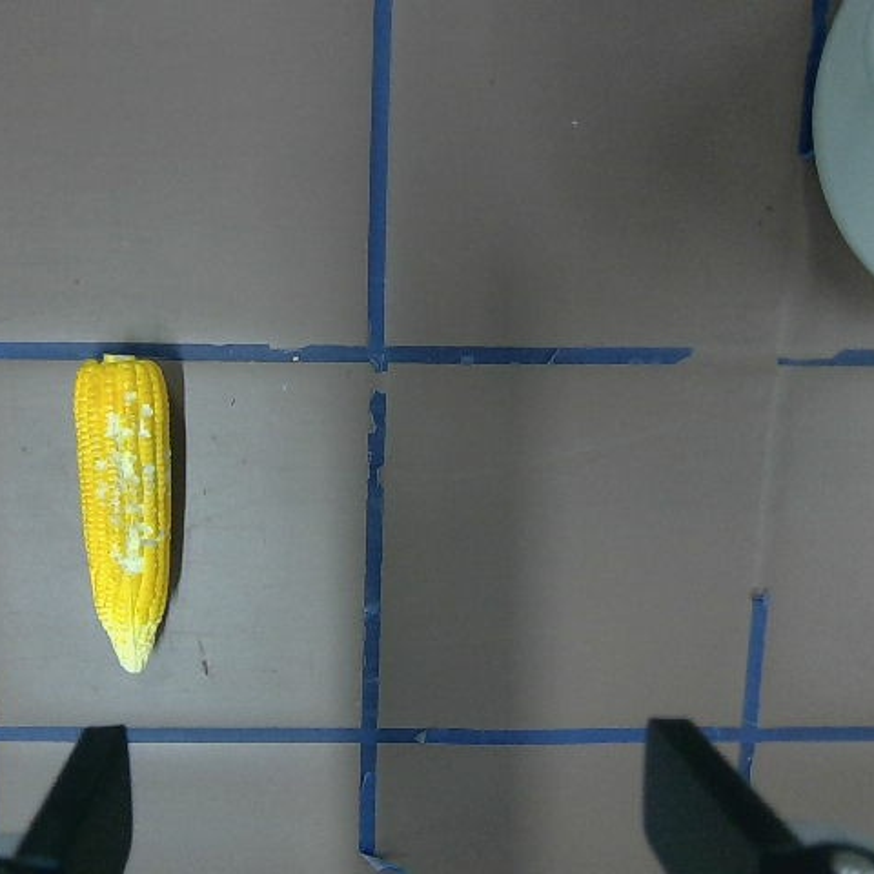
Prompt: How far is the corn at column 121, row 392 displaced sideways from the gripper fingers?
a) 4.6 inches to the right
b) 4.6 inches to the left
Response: b

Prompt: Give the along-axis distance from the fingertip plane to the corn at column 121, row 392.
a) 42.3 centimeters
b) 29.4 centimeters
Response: b

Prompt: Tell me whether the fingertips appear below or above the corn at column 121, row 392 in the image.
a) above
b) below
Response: b

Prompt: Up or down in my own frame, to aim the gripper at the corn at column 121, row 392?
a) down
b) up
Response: b

